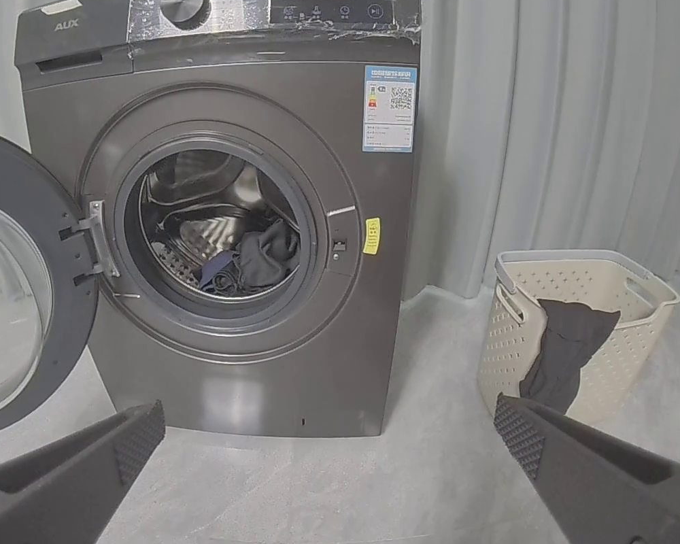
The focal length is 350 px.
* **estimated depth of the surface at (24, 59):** 33.4 cm
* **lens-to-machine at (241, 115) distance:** 42.1 cm
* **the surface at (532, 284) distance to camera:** 80.1 cm
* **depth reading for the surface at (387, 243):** 50.6 cm
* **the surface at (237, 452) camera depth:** 69.1 cm
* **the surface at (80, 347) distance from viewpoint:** 48.7 cm
